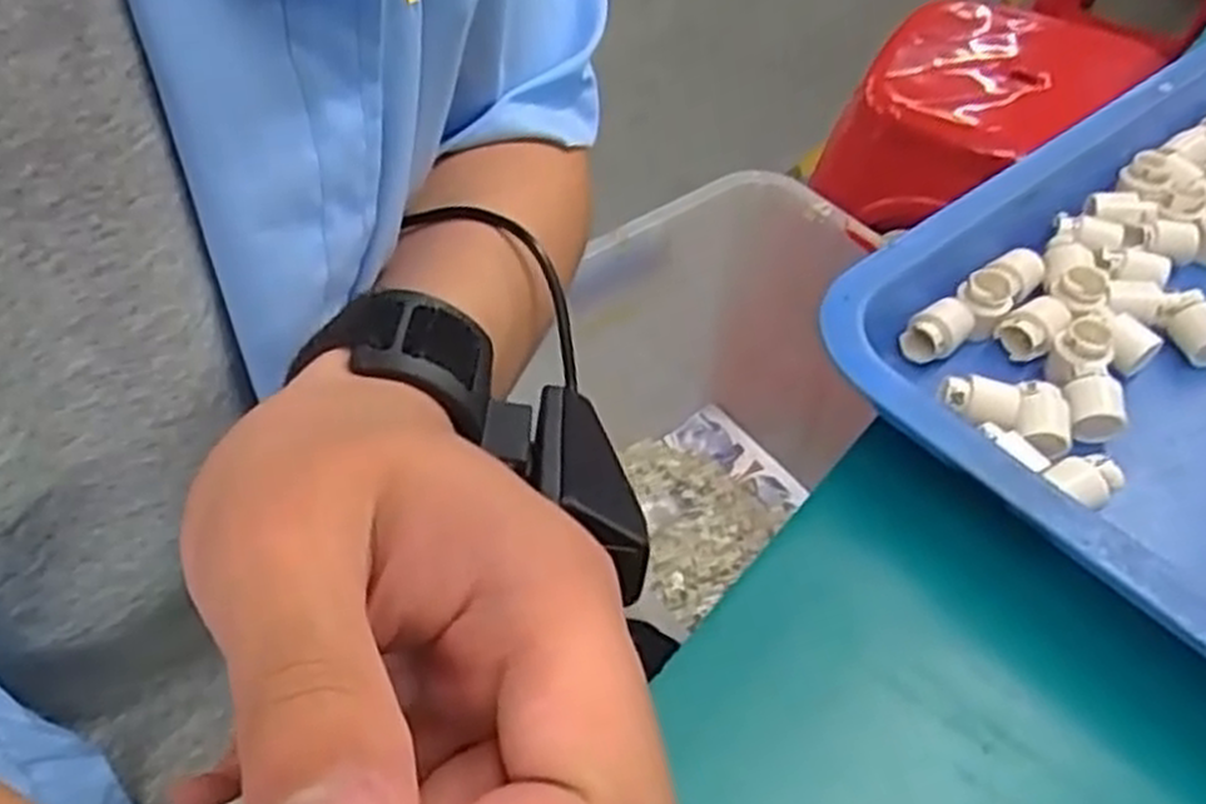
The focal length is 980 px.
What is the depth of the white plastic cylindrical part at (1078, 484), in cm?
35.6
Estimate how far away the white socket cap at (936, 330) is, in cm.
41.3
